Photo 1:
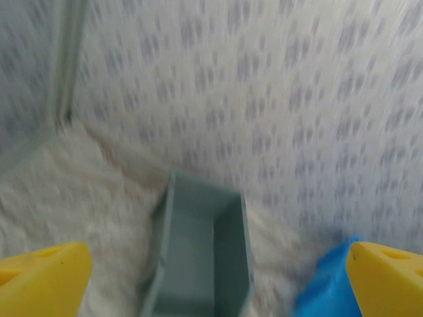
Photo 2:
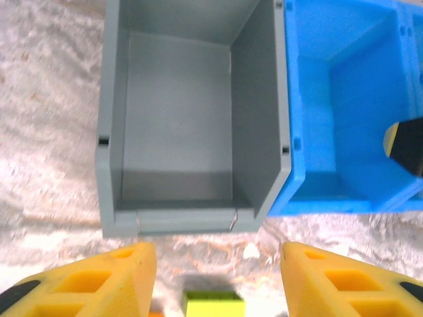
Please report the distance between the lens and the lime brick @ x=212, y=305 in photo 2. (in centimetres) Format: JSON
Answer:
{"result_cm": 26.4}
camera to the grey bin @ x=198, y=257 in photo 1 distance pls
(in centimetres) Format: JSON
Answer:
{"result_cm": 49.5}
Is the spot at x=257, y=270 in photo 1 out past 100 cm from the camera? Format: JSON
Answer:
{"result": false}
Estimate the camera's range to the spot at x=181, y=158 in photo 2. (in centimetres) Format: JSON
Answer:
{"result_cm": 30.7}
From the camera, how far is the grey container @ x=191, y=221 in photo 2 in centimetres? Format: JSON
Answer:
{"result_cm": 24.1}
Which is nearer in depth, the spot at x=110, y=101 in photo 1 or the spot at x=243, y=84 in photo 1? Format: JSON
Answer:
{"result": "spot at x=243, y=84 in photo 1"}
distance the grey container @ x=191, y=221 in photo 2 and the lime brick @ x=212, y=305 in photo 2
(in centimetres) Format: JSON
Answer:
{"result_cm": 9.7}
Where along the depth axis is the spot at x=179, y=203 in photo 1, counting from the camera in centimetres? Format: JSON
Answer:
{"result_cm": 52.7}
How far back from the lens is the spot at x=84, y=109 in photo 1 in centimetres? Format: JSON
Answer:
{"result_cm": 59.7}
